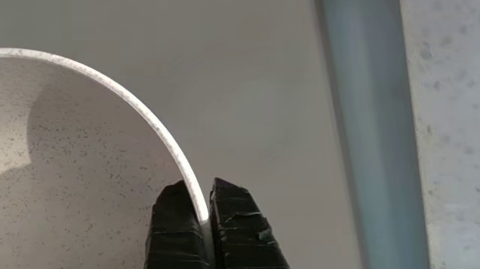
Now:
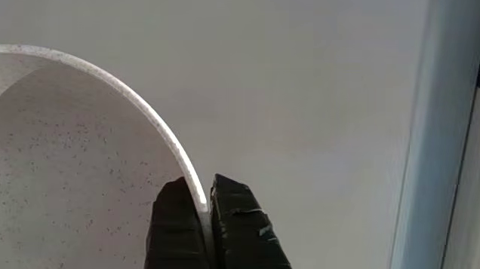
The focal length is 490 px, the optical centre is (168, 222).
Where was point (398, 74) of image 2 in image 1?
[281, 9]
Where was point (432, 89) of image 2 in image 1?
[317, 14]
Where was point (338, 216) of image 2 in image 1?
[276, 155]
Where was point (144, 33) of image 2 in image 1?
[65, 38]
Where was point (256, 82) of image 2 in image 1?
[164, 54]
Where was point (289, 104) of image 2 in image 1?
[198, 65]
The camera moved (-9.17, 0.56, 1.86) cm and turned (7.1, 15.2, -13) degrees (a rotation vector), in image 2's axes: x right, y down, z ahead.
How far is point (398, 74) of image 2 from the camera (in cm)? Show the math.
In image 1: (281, 9)
Lens distortion: small
Corrected for the turn = (281, 9) rotated by (-7.1, -15.2, 13) degrees = (183, 98)
Shift in x = 183 − 398 = -215 px
Pixels from centre = 183 − 168 = 15 px
Depth = (focal length × move right − pixels from centre × move ahead) / shift = (490 × (-9.17) − 15 × 1.86) / (-215) = (-4493.3 − 27.9) / (-215) = -4521.2 / (-215) = 21.0 cm
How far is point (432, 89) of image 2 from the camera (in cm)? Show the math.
In image 1: (317, 14)
Lens distortion: small
Corrected for the turn = (317, 14) rotated by (-7.1, -15.2, 13) degrees = (213, 112)
Shift in x = 213 − 432 = -219 px
Pixels from centre = 213 − 168 = 45 px
Depth = (focal length × move right − pixels from centre × move ahead) / shift = (490 × (-9.17) − 45 × 1.86) / (-219) = (-4493.3 − 83.7) / (-219) = -4577 / (-219) = 20.9 cm
